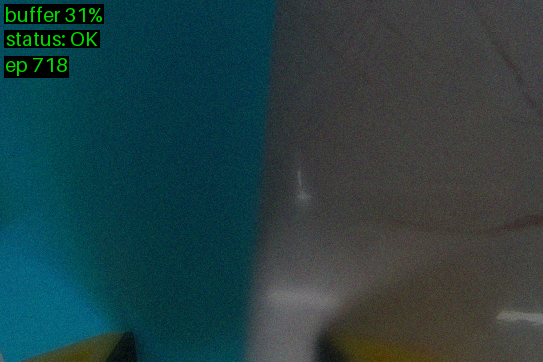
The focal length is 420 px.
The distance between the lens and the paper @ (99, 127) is 7.4 centimetres.
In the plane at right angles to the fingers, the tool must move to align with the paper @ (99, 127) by 2.3 centimetres left and 5.0 centimetres up.
